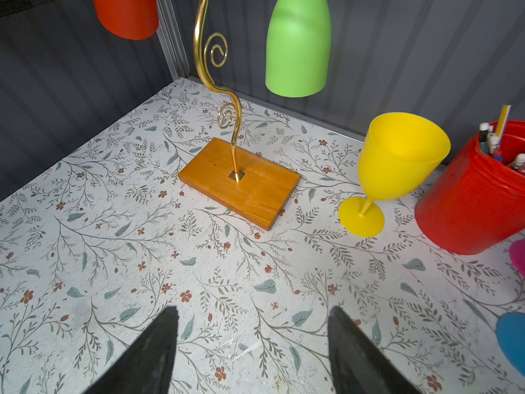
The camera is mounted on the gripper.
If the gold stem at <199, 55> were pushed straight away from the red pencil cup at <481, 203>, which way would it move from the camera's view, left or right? left
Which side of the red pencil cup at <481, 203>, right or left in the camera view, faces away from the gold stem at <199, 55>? right
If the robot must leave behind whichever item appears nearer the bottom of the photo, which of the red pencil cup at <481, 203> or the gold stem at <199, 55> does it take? the gold stem
